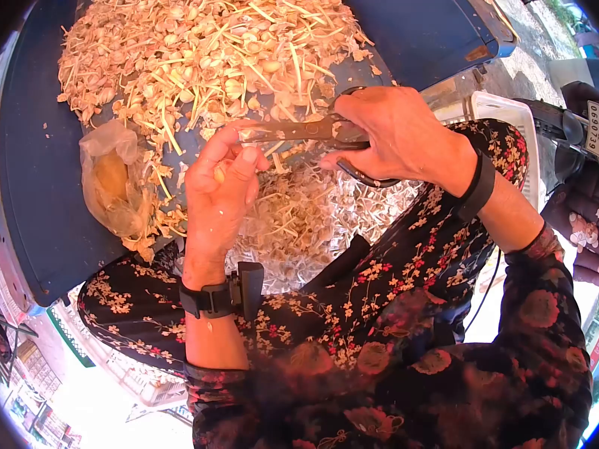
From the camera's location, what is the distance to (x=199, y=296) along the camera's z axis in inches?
8.07

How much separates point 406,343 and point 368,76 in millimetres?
435

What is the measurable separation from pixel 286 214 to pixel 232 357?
12.17 inches

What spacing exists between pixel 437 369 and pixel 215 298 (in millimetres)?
236

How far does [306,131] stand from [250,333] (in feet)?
0.86

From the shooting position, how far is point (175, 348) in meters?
0.25

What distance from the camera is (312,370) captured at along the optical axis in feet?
0.80

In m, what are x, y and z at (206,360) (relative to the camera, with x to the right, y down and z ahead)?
(-0.104, 0.151, 0.210)

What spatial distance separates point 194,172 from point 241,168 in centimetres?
4.5

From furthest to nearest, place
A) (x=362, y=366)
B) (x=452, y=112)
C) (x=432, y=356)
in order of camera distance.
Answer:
1. (x=452, y=112)
2. (x=362, y=366)
3. (x=432, y=356)

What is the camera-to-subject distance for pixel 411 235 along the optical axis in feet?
0.95

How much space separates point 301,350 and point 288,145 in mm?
300

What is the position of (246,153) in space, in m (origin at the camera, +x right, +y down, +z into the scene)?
(-0.048, -0.065, 0.199)

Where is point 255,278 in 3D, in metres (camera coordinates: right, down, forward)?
(-0.051, 0.062, 0.258)

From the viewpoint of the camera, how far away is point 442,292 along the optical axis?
269 millimetres

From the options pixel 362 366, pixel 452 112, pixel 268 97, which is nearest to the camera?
pixel 362 366

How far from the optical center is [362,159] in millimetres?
204

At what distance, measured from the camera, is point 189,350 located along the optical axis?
0.21 m

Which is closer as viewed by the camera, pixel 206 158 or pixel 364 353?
pixel 206 158

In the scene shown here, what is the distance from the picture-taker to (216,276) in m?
0.22

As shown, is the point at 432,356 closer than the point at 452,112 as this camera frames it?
Yes

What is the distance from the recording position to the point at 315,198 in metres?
0.49
